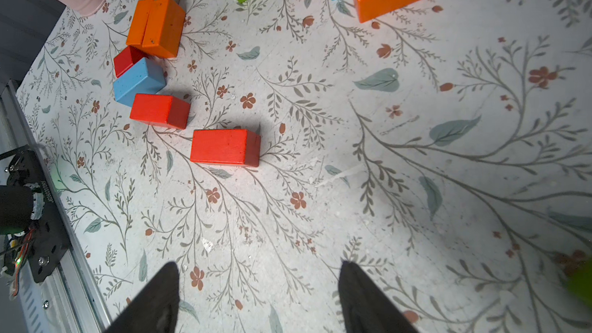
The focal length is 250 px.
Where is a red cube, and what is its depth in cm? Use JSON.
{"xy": [130, 56], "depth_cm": 30.1}
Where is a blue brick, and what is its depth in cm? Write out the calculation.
Location: (142, 79)
Endpoints: (117, 101), (160, 66)
Apparent size = sqrt((160 - 117)^2 + (101 - 66)^2) = 55 px
Actual size ≈ 6.4 cm
Distance = focal length * actual size / apparent size = 250 * 6.4 / 55 = 29.1 cm
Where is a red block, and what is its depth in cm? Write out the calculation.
Location: (223, 146)
Endpoints: (191, 144), (259, 148)
Apparent size = sqrt((259 - 191)^2 + (148 - 144)^2) = 68 px
Actual size ≈ 6.4 cm
Distance = focal length * actual size / apparent size = 250 * 6.4 / 68 = 23.5 cm
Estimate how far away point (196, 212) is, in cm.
25.2
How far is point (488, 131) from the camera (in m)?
0.17
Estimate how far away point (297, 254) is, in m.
0.20
